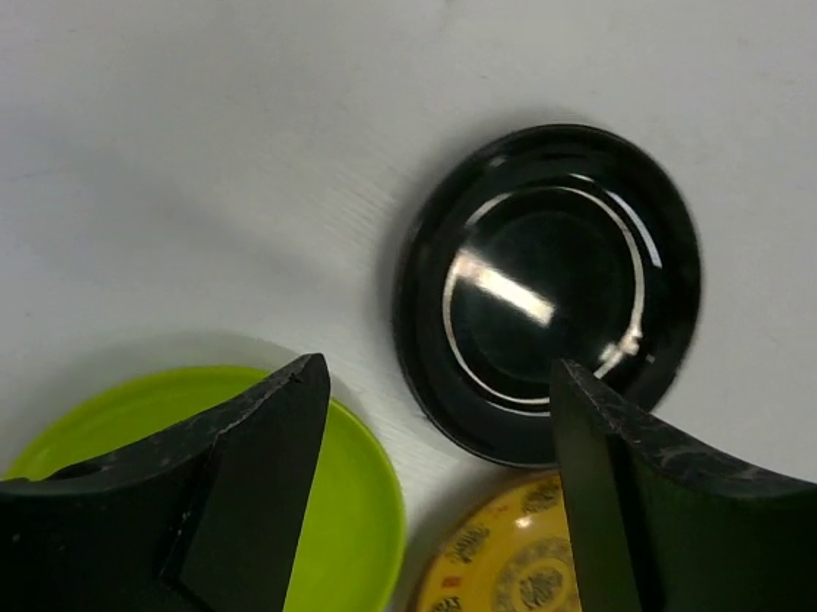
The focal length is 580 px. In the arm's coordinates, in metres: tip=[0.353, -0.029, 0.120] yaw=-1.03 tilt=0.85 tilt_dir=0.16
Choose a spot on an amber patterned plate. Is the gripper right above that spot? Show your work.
Amber patterned plate: pixel (497, 586)
Spot straight below the gripper: (355, 321)
Offset right in the image: about 0.067 m
Offset up in the image: about -0.135 m
Image right, in the arm's axes = (cos(yaw), sin(yaw)) = (cos(-1.03), sin(-1.03)) = (0.515, -0.857)
Image up, in the arm's axes = (-sin(yaw), cos(yaw)) = (0.857, 0.515)
Move = offset right * image right + offset up * image up = 0.067 * (0.515, -0.857) + (-0.135) * (0.857, 0.515) = (-0.081, -0.127) m
Goal = tip + move = (0.353, -0.029) + (-0.081, -0.127) = (0.272, -0.156) m
Length of the move = sqrt((-0.081)^2 + (-0.127)^2) = 0.151 m
Lined up (within 0.02 m)? 0.151 >= 0.02, so no
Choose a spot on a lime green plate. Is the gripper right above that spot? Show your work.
Lime green plate: pixel (366, 520)
Spot straight below the gripper: (355, 321)
Offset right in the image: about 0.002 m
Offset up in the image: about -0.085 m
Image right, in the arm's axes = (cos(yaw), sin(yaw)) = (cos(-1.03), sin(-1.03)) = (0.515, -0.857)
Image up, in the arm's axes = (-sin(yaw), cos(yaw)) = (0.857, 0.515)
Move = offset right * image right + offset up * image up = 0.002 * (0.515, -0.857) + (-0.085) * (0.857, 0.515) = (-0.072, -0.045) m
Goal = tip + move = (0.353, -0.029) + (-0.072, -0.045) = (0.281, -0.074) m
Length of the move = sqrt((-0.072)^2 + (-0.045)^2) = 0.085 m
Lined up (within 0.02 m)? 0.085 >= 0.02, so no
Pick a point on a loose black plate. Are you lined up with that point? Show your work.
Loose black plate: pixel (548, 294)
Spot straight below the gripper: (355, 321)
Offset right in the image: about 0.086 m
Offset up in the image: about 0.010 m
Image right, in the arm's axes = (cos(yaw), sin(yaw)) = (cos(-1.03), sin(-1.03)) = (0.515, -0.857)
Image up, in the arm's axes = (-sin(yaw), cos(yaw)) = (0.857, 0.515)
Move = offset right * image right + offset up * image up = 0.086 * (0.515, -0.857) + 0.010 * (0.857, 0.515) = (0.053, -0.069) m
Goal = tip + move = (0.353, -0.029) + (0.053, -0.069) = (0.406, -0.098) m
Length of the move = sqrt(0.053^2 + (-0.069)^2) = 0.087 m
Lined up (within 0.02 m)? 0.087 >= 0.02, so no
